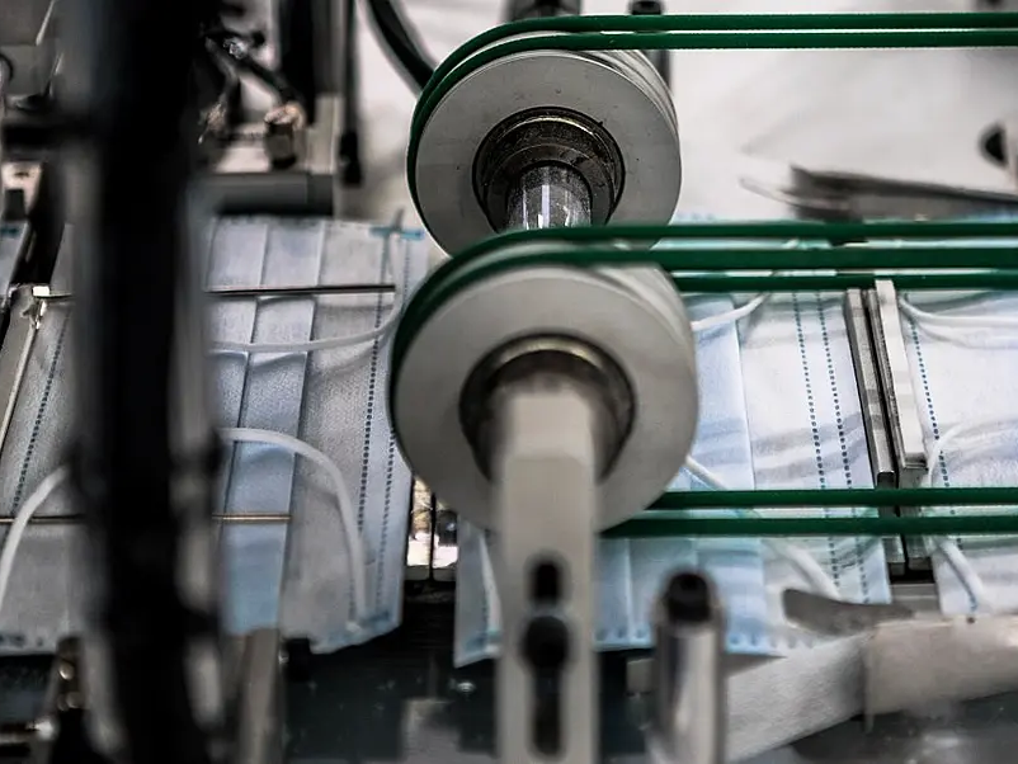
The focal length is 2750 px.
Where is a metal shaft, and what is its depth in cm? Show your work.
Position in the image: (548, 198)
Edge pixels: (508, 206), (590, 193)
Size in pixels = sqrt((590 - 508)^2 + (206 - 193)^2) = 83 px
Actual size ≈ 2.4 cm
Depth = focal length * actual size / size in pixels = 2750 * 2.4 / 83 = 79.5 cm
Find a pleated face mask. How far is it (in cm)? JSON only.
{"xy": [269, 462], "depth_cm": 81.0}
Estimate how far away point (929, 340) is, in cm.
85.8
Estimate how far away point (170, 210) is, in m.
0.566
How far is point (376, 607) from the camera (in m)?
0.769
